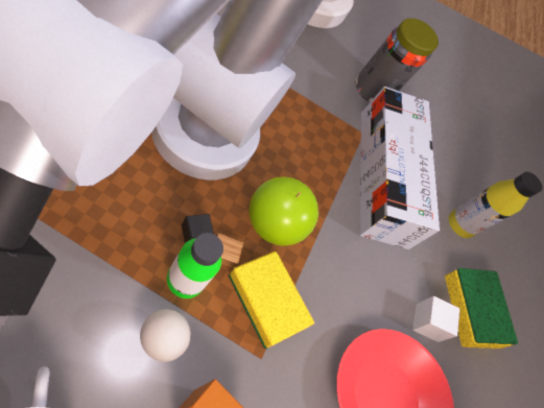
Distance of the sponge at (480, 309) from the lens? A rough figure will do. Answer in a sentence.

Looking through the camera, the sponge at (480, 309) is about 0.67 m away.

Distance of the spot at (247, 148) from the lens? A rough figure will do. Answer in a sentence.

Looking through the camera, the spot at (247, 148) is about 0.65 m away.

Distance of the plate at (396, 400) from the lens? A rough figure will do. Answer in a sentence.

Looking through the camera, the plate at (396, 400) is about 0.60 m away.

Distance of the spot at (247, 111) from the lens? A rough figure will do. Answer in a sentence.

Looking through the camera, the spot at (247, 111) is about 0.53 m away.

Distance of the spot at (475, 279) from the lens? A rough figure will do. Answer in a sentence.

Looking through the camera, the spot at (475, 279) is about 0.69 m away.

